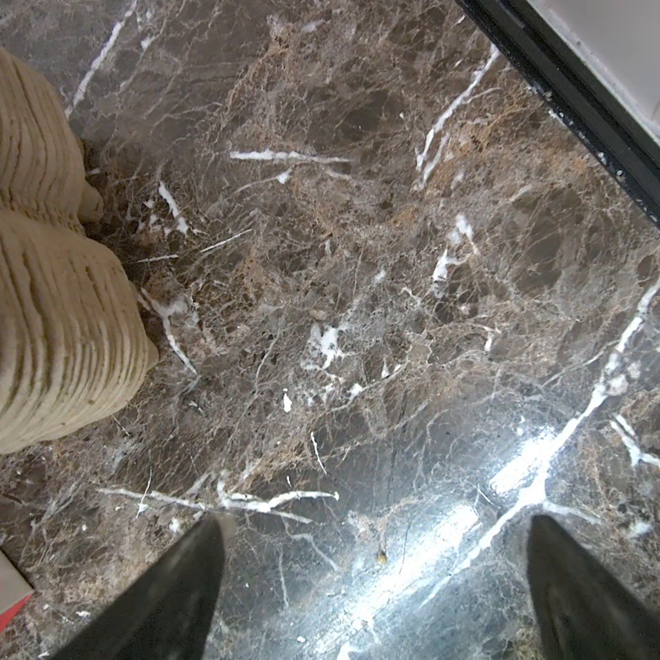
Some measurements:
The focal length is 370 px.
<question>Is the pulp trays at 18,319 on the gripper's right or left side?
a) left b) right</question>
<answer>a) left</answer>
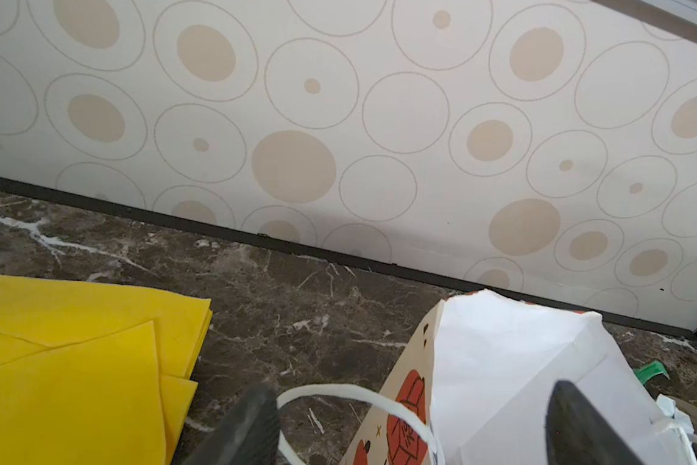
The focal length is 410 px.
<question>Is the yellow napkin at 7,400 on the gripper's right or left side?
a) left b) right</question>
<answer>a) left</answer>
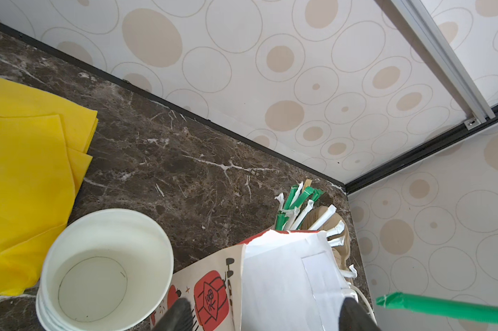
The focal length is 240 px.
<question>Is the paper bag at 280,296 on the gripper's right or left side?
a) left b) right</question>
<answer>b) right</answer>
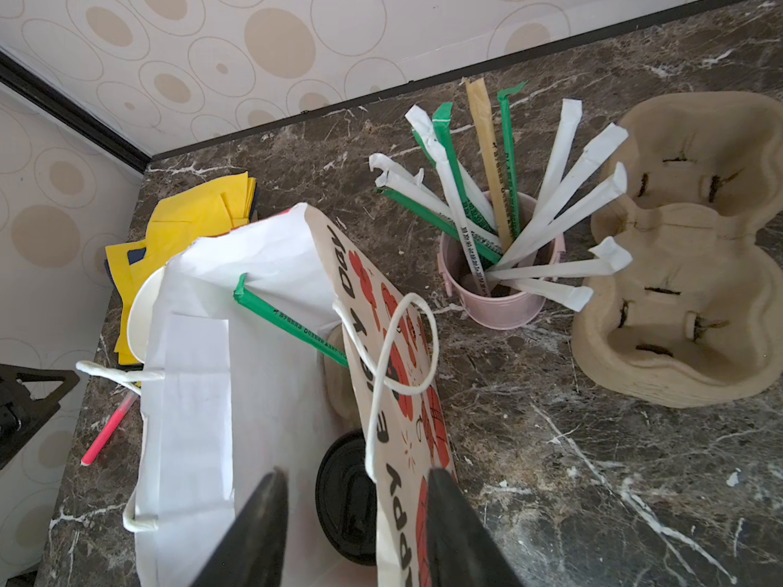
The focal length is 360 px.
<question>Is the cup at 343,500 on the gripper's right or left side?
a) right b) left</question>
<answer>b) left</answer>
